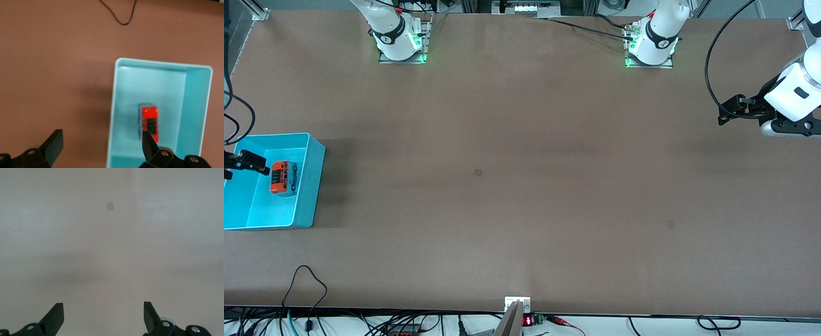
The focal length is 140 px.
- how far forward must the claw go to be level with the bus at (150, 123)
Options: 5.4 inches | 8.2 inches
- 8.2 inches
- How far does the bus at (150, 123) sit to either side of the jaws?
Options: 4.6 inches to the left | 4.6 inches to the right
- 4.6 inches to the right
